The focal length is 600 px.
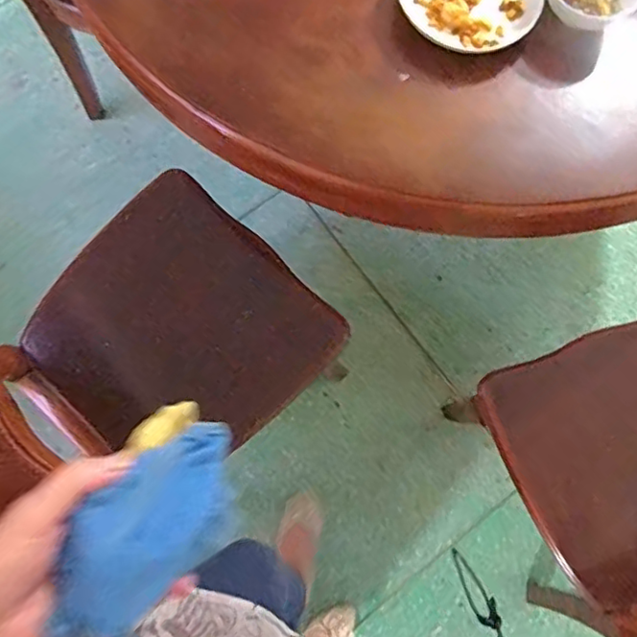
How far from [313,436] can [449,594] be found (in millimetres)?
467

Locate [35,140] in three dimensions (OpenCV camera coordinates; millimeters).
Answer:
(-713, -453, 1589)

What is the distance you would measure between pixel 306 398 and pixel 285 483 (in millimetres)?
192

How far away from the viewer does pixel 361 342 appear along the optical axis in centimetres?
143.5

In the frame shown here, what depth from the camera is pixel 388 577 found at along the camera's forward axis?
4.460 ft

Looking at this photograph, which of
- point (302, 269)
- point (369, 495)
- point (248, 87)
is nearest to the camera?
point (248, 87)

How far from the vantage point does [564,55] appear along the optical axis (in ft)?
2.393

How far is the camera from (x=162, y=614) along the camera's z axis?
634 mm

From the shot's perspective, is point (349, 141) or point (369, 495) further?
point (369, 495)

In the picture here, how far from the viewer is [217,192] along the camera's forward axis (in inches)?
59.21

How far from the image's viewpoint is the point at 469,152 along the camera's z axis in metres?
0.723

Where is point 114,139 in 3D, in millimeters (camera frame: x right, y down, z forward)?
(-507, -449, 1552)

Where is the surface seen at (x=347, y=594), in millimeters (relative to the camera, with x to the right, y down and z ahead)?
(67, 605, 1334)

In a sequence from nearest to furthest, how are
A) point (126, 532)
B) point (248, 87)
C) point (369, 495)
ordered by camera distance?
point (126, 532) < point (248, 87) < point (369, 495)

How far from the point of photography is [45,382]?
0.996 meters

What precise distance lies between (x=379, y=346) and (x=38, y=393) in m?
0.731

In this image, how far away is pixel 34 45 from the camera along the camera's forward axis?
64.36 inches

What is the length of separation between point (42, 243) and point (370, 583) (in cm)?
111.4

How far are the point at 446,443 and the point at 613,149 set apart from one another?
862mm

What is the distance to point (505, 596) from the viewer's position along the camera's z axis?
4.435 feet

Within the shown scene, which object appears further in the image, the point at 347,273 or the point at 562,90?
the point at 347,273

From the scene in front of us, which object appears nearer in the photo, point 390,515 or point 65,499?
point 65,499

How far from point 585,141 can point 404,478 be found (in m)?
0.903
